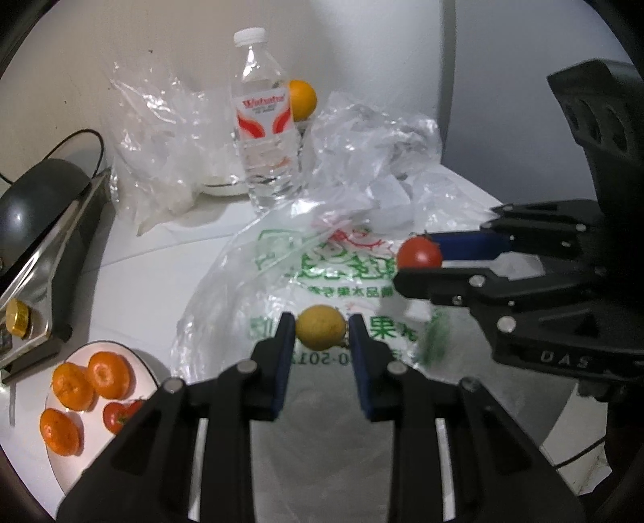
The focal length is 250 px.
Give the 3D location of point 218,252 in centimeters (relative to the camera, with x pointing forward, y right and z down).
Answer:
(26.4, -11.5, -0.9)

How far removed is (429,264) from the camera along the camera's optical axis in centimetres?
12.7

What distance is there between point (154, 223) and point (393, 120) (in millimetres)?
351

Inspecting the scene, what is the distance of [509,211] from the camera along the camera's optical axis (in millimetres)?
122

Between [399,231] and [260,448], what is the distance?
0.732 feet

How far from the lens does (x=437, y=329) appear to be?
180 mm

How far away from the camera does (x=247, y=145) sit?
220 mm

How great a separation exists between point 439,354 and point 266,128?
0.252m

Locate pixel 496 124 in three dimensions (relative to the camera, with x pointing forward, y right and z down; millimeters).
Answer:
(380, 392, -302)

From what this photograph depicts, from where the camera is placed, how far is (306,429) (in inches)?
5.33

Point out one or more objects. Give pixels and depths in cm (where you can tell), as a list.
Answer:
- printed plastic bag (306,262): 22.8 cm
- small yellow-green fruit (321,332): 11.2 cm
- white plate (149,370)
- water bottle (264,121)

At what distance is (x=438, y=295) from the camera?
0.104 metres

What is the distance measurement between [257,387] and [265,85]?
0.779 feet

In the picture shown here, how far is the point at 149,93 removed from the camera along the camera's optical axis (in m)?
0.163

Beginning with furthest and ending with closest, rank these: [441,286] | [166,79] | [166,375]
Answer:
[166,79]
[166,375]
[441,286]

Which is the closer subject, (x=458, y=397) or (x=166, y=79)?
(x=458, y=397)

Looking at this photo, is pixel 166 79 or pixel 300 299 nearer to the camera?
pixel 300 299

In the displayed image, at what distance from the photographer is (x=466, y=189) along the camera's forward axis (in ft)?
1.133
